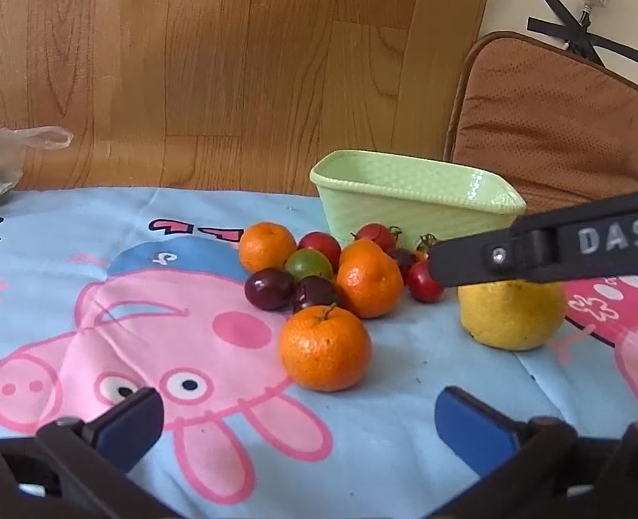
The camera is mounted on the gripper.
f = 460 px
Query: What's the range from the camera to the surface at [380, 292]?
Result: About 253 mm.
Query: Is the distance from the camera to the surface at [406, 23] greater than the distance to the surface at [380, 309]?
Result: Yes.
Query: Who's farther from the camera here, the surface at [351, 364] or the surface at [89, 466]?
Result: The surface at [351, 364].
